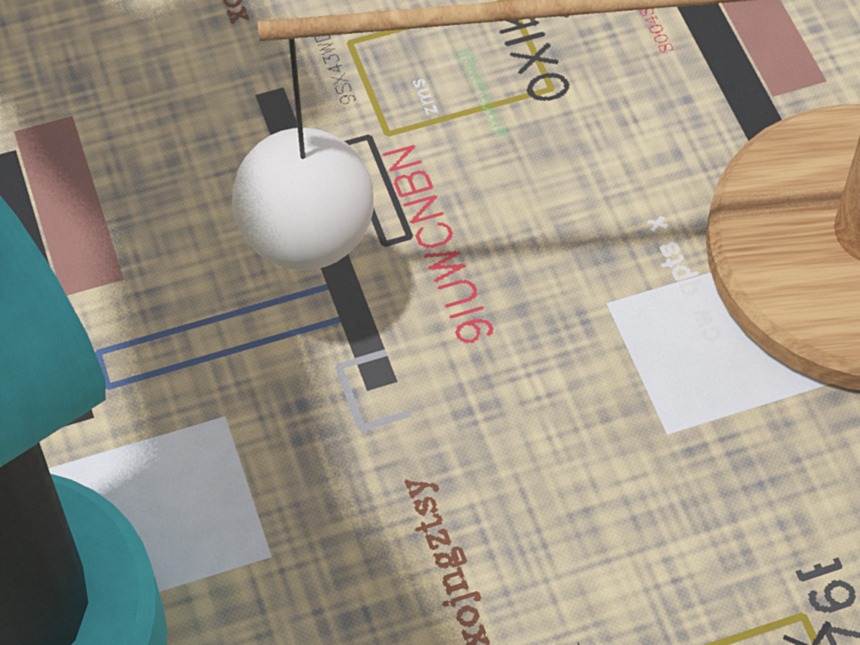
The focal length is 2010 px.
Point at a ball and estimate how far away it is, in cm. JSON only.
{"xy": [303, 199], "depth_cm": 54.6}
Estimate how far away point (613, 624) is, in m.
0.558
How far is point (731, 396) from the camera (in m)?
0.596
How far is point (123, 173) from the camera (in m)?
0.640
